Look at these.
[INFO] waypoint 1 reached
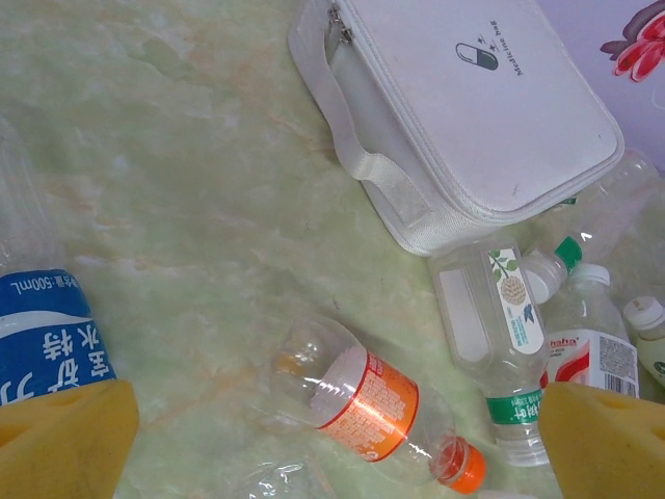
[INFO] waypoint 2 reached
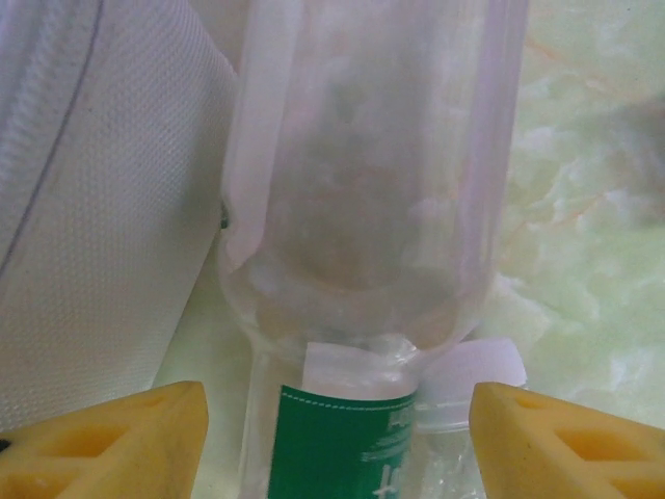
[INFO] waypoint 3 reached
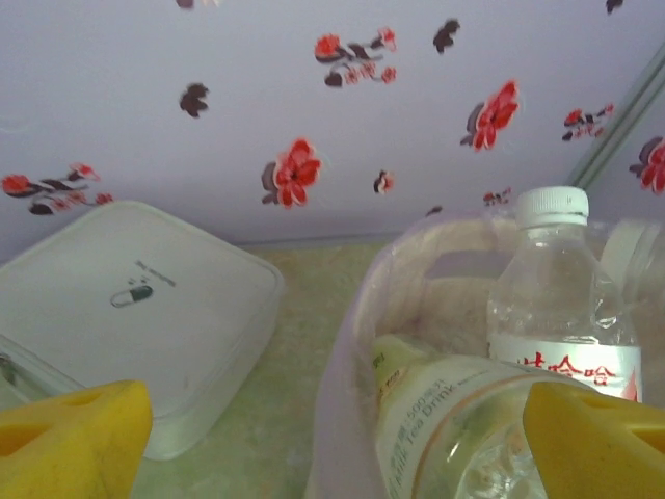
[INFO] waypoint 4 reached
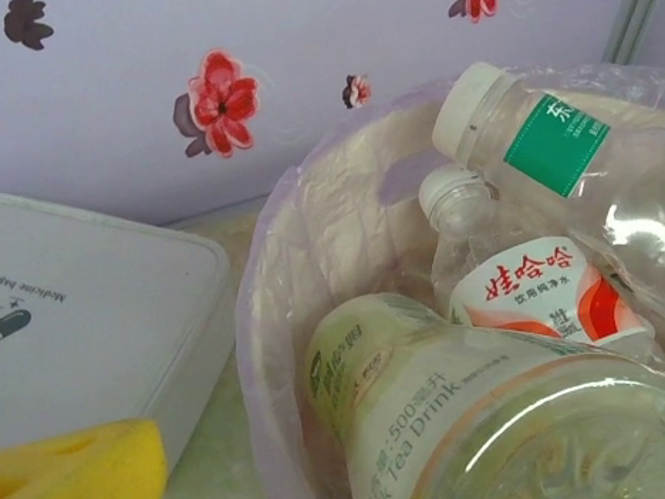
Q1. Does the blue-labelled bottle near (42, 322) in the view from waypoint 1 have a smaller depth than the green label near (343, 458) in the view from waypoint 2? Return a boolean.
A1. false

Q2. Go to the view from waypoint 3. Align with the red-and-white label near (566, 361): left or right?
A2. right

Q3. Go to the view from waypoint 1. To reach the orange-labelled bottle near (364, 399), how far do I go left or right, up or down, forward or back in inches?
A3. 0.6in right / 4.4in down / 3.5in forward

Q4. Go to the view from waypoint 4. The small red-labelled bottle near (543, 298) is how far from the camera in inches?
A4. 7.6in

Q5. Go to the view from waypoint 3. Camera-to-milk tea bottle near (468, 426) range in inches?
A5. 5.0in

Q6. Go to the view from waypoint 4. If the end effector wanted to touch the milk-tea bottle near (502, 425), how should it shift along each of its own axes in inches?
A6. 0.6in right / 0.5in down / 0.3in forward

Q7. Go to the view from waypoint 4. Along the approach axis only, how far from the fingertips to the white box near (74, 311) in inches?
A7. 9.9in

